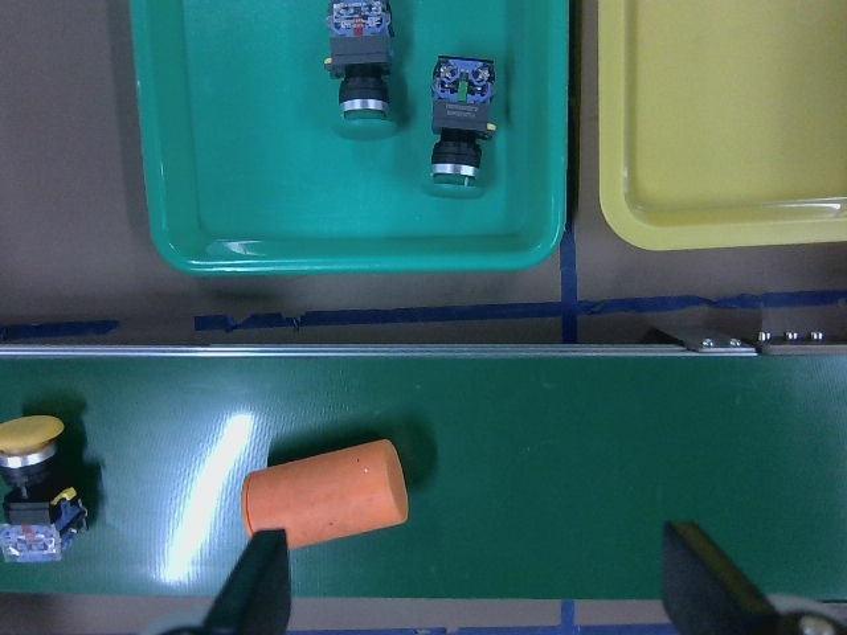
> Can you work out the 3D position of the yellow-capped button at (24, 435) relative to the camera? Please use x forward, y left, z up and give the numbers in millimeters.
333, 219, -64
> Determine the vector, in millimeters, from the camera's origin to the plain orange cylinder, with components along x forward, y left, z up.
322, 42, -92
